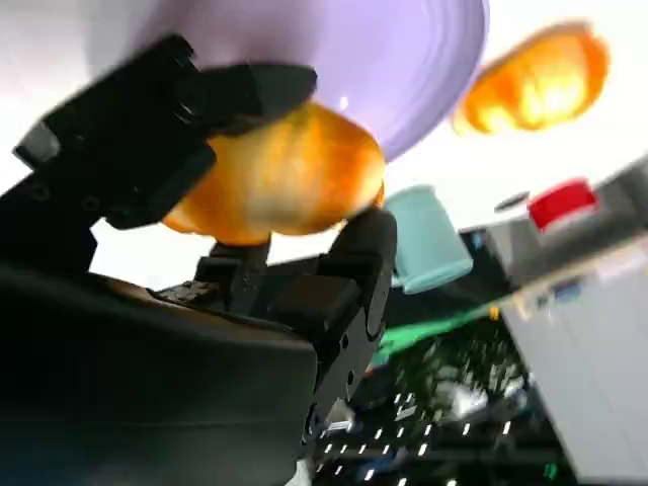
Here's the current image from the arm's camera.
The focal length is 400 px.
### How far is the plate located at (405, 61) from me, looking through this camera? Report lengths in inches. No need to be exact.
9

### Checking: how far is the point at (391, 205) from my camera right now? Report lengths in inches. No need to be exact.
17

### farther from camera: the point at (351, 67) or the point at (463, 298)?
point at (463, 298)

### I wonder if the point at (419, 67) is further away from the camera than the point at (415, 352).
No

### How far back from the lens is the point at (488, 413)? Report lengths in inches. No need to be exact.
163

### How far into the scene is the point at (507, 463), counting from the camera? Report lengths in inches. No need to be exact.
158

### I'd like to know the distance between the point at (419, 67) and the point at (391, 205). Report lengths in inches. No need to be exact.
8

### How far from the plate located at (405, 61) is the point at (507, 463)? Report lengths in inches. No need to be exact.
190

